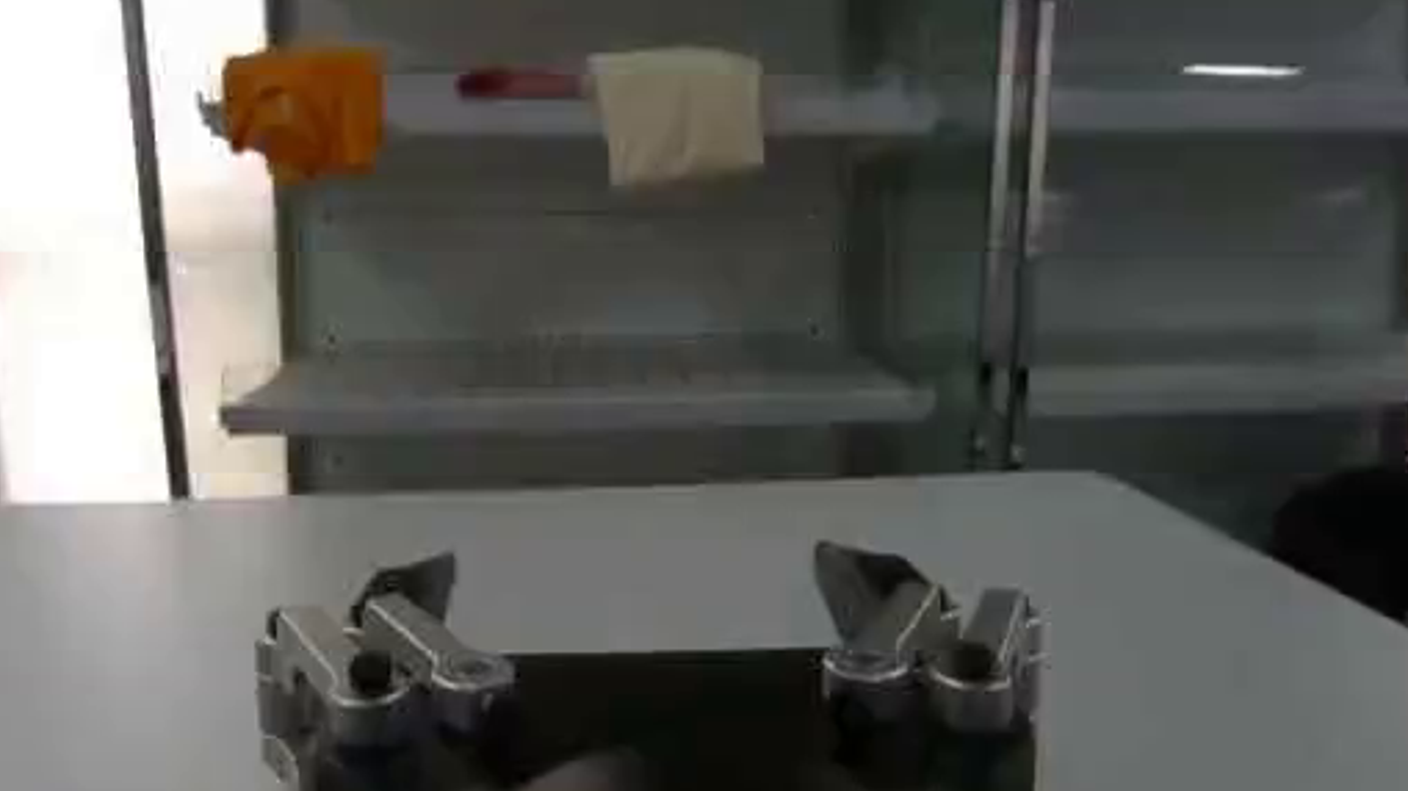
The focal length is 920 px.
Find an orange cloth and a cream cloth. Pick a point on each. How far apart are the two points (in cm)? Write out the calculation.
Orange cloth: at (297, 95), depth ~ 106.4 cm
Cream cloth: at (679, 95), depth ~ 110.4 cm
Gap across the image ~ 44.7 cm
Depth gap = 110.4 - 106.4 = 4.0 cm
Total distance = sqrt(gap across the image**2 + depth gap**2) = sqrt(44.7**2 + 4.0**2) = 44.9 cm
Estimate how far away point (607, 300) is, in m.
1.522
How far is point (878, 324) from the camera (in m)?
1.494
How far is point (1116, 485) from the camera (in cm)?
61.9
